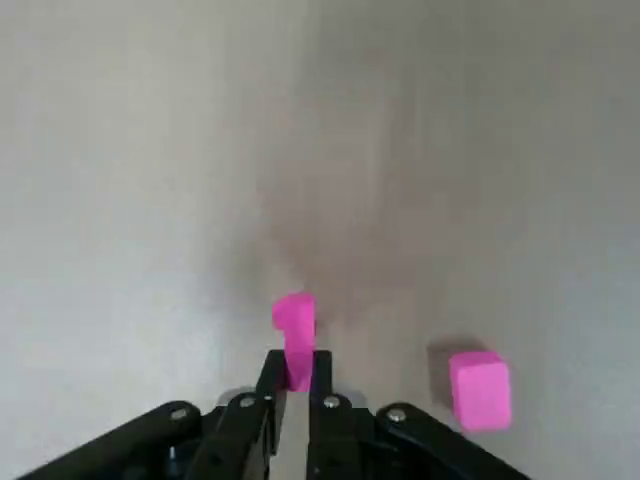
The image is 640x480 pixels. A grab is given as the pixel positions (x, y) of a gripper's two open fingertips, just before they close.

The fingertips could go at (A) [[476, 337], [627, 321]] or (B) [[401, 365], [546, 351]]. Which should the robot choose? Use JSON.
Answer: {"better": "B", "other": "slips"}

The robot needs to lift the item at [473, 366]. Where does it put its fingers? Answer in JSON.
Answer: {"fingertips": [[426, 391], [525, 379]]}

